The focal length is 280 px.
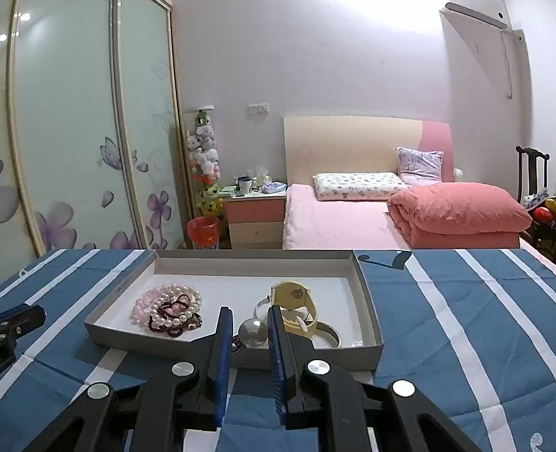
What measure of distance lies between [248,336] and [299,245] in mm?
1142

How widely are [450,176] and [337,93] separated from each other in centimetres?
117.8

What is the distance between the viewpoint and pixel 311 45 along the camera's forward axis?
1.933 meters

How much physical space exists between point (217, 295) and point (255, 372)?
152 millimetres

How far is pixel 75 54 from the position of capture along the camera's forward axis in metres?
0.917

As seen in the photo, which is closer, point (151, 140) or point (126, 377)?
point (126, 377)

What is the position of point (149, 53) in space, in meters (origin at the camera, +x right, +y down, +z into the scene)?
(-0.909, -1.308, 1.615)

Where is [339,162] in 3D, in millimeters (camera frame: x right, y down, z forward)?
(496, -509, 2163)

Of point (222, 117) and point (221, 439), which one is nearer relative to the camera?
point (221, 439)

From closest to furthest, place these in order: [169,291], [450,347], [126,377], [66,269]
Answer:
1. [126,377]
2. [450,347]
3. [169,291]
4. [66,269]

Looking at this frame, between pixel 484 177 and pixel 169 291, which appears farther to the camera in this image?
pixel 484 177

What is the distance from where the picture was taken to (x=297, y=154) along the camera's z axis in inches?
85.83

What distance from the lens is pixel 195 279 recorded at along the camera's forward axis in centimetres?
41.2

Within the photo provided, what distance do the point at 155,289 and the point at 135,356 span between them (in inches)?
4.91

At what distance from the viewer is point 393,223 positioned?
1.438 m

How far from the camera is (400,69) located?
192.9cm

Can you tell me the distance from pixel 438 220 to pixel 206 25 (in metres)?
2.296

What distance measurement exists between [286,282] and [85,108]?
1.413 m

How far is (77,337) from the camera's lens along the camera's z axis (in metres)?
0.271

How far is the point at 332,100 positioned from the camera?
2079 millimetres

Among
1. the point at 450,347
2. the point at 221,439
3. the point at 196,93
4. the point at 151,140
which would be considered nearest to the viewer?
the point at 221,439

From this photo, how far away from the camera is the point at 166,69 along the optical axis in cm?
189.9

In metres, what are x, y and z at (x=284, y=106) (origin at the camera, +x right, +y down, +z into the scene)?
(0.067, -0.974, 2.122)
